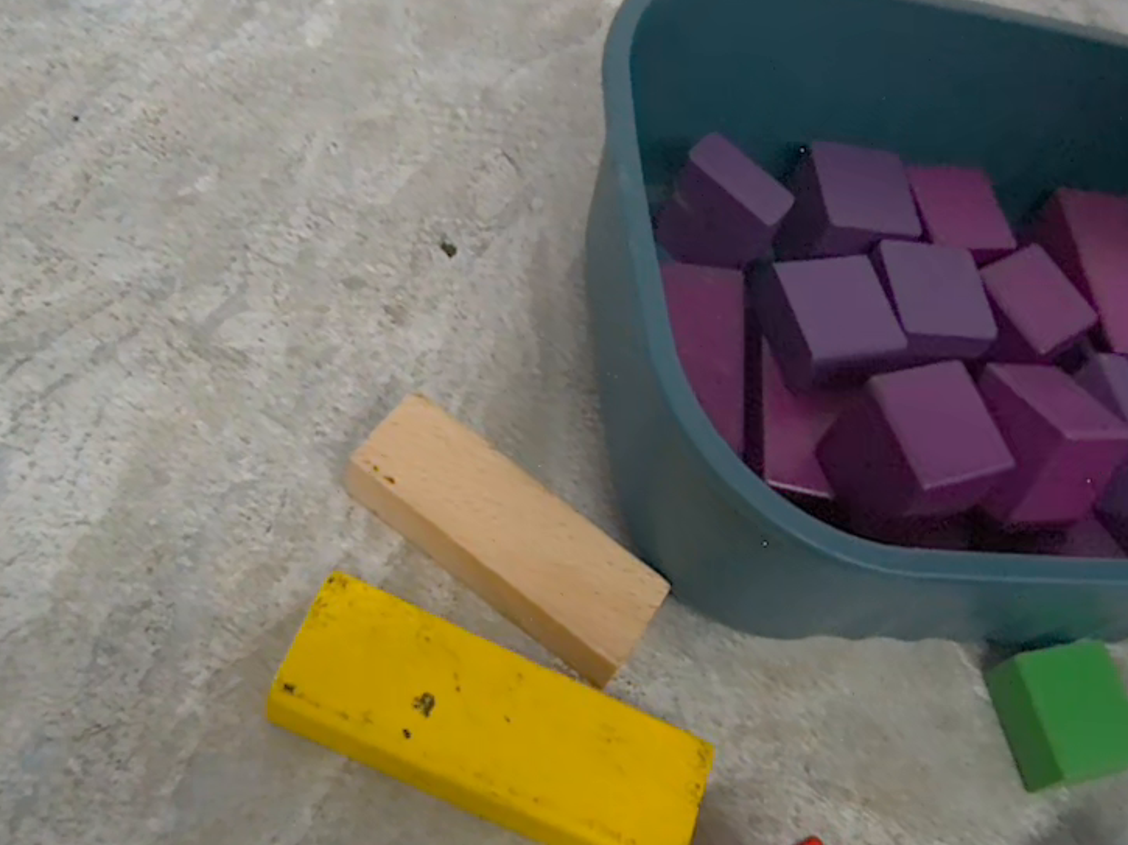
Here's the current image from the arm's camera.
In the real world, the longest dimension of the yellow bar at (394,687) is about 88 mm.
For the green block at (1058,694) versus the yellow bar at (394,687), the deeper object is the green block.
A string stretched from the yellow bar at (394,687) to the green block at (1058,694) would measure 161 mm.
